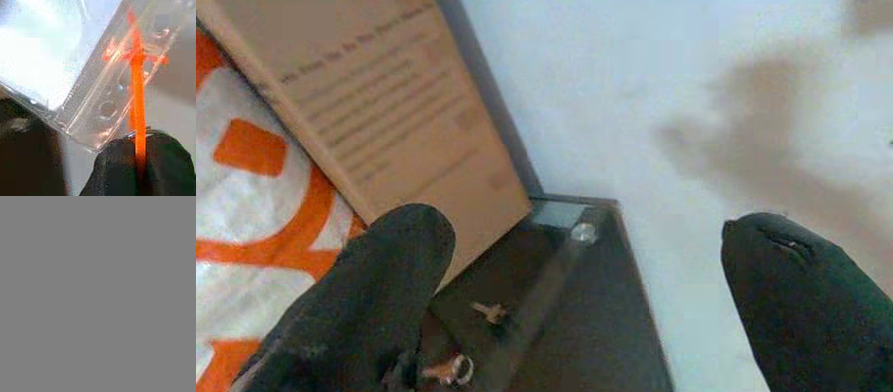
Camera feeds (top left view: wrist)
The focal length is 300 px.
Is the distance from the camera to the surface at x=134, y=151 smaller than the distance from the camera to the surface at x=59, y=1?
Yes
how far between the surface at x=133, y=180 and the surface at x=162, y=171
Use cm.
~0.7 cm
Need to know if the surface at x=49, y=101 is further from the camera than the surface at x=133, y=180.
Yes
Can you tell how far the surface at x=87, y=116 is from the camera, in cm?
~12.8 cm
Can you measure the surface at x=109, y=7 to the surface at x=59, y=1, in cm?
~3.4 cm
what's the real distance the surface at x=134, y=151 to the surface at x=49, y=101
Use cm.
~6.4 cm
